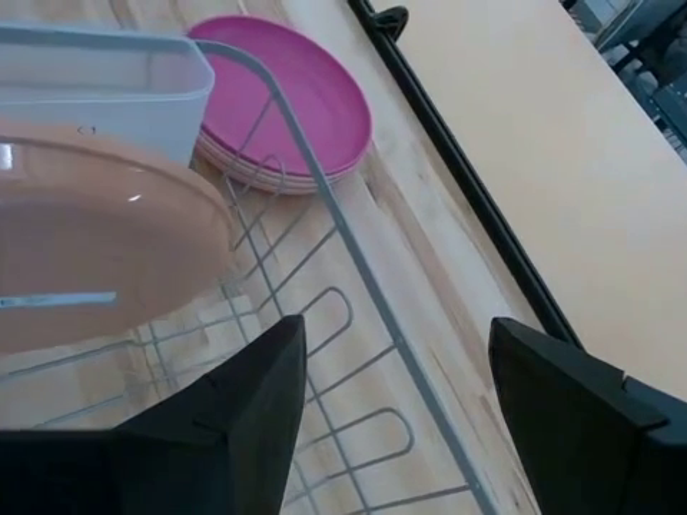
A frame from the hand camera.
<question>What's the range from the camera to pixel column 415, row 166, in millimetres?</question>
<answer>Estimated at 567 millimetres.</answer>
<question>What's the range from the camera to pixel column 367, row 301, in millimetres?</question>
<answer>Estimated at 435 millimetres.</answer>
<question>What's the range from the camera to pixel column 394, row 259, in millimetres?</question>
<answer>Estimated at 475 millimetres.</answer>
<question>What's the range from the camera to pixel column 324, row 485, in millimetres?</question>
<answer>Estimated at 337 millimetres.</answer>
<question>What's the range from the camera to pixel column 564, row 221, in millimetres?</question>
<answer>Estimated at 667 millimetres.</answer>
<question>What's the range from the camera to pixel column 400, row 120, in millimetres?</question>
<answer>Estimated at 599 millimetres.</answer>
